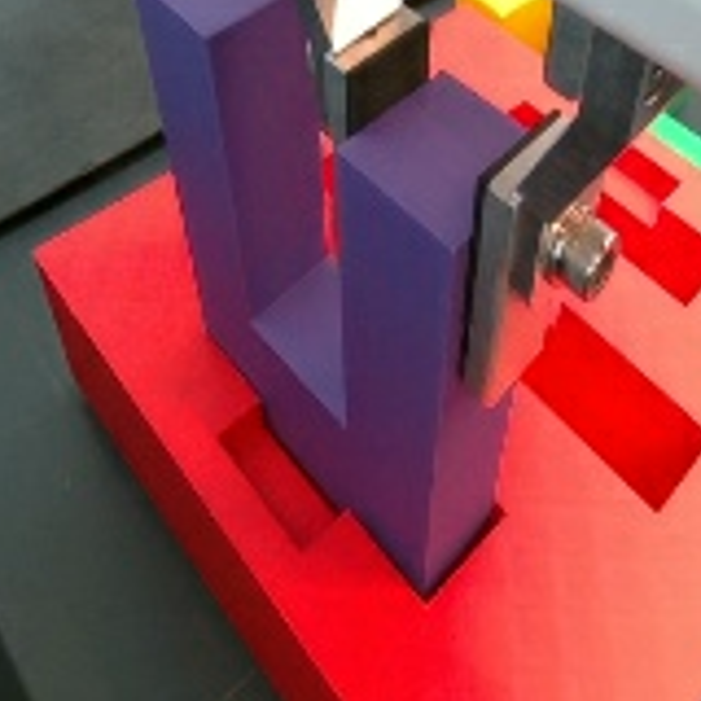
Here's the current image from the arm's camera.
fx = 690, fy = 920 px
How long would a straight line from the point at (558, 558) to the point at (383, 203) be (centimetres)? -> 10 cm
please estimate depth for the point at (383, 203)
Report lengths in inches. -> 5 in
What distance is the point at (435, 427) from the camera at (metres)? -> 0.15 m
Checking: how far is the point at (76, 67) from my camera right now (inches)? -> 14 in
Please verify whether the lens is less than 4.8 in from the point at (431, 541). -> No
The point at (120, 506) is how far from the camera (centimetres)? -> 26 cm
